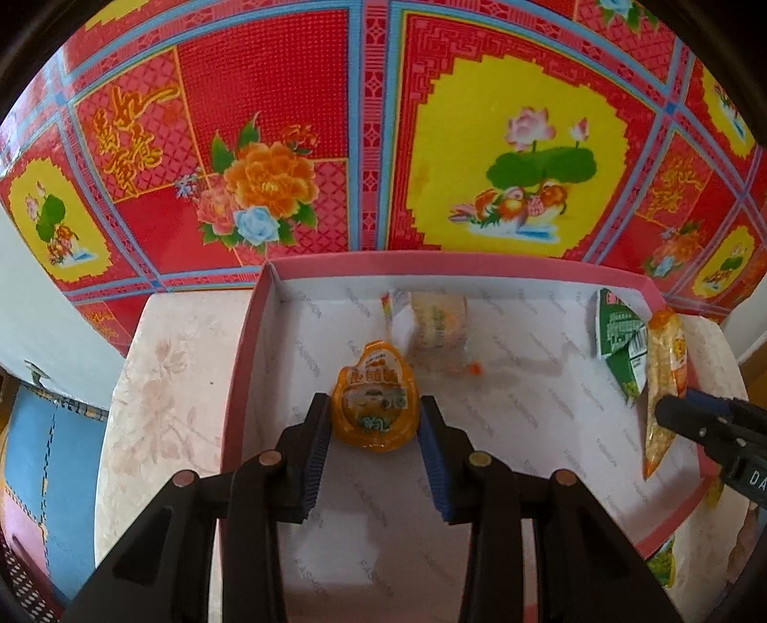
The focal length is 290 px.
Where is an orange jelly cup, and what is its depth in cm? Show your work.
Pixel: (374, 396)
Edge pixels: (374, 340), (374, 452)
Span in the image = 452 - 340 = 112 px
Physical span ≈ 4.8 cm
Depth = focal length · physical span / span in the image = 290 · 4.8 / 112 = 12.4 cm
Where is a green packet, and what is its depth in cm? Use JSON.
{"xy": [618, 336], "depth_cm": 13.0}
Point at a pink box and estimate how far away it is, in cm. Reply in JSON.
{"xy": [240, 364], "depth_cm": 10.9}
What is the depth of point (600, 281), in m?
0.159
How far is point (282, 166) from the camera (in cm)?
10.6
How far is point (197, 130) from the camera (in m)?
0.084
